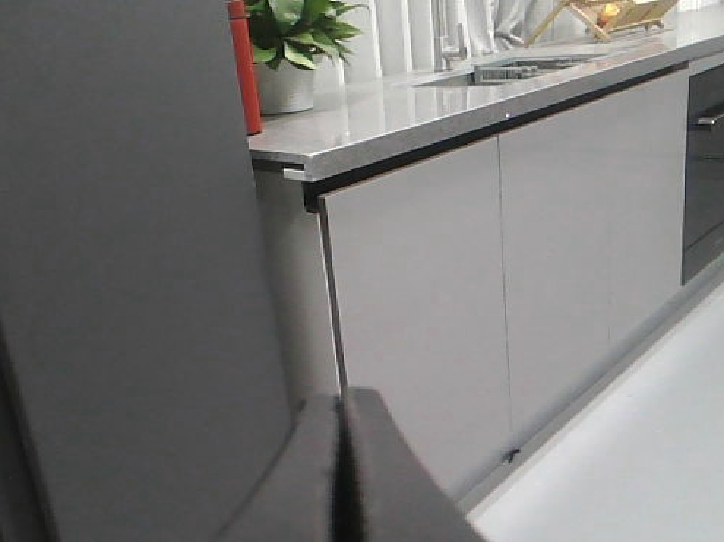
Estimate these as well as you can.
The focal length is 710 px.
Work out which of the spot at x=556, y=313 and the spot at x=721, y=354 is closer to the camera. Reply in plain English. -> The spot at x=556, y=313, I think.
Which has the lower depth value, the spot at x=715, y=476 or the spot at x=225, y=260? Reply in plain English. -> That would be the spot at x=225, y=260.
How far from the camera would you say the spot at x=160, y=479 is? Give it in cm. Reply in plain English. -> Looks like 83 cm.
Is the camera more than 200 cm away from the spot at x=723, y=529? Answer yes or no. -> no
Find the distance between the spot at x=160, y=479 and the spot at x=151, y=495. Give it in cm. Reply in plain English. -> 2 cm or so.
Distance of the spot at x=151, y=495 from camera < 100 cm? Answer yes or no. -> yes
